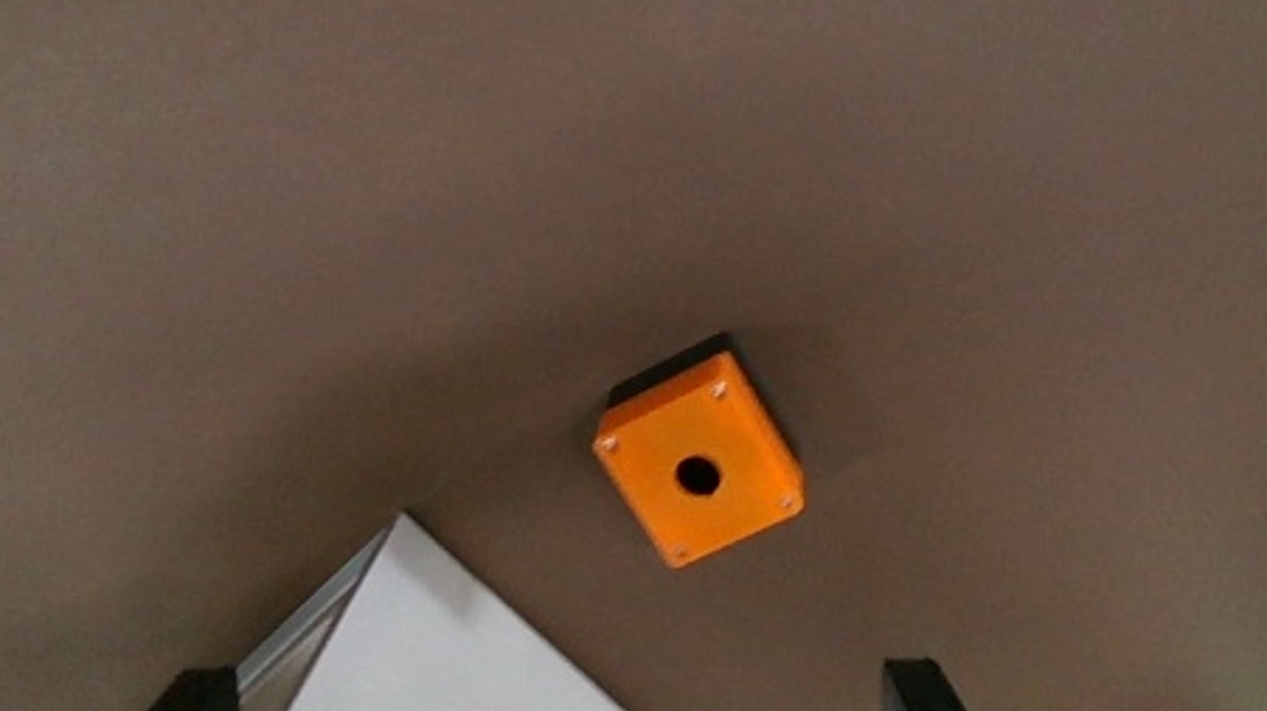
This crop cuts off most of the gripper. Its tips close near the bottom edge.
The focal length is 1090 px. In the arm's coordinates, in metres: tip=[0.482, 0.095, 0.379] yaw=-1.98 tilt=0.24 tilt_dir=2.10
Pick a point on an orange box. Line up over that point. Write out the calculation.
Orange box: at (689, 442)
Spot straight below the gripper: (718, 166)
Error right in the picture ≈ -0.009 m
Error up in the picture ≈ -0.118 m
Picture right, in the arm's axes = (cos(yaw), sin(yaw)) = (cos(-1.98), sin(-1.98)) = (-0.398, -0.917)
Picture up, in the arm's axes = (-sin(yaw), cos(yaw)) = (0.917, -0.398)
Move = error right × picture right + error up × picture up = -0.009 × (-0.398, -0.917) + (-0.118) × (0.917, -0.398) = (-0.105, 0.055) m
Goal = tip + move = (0.482, 0.095) + (-0.105, 0.055) = (0.377, 0.150) m
Length of the move = √((-0.105)² + 0.055²) = 0.119 m
Lined up already (within 0.02 m)? 0.119 ≥ 0.02, so no
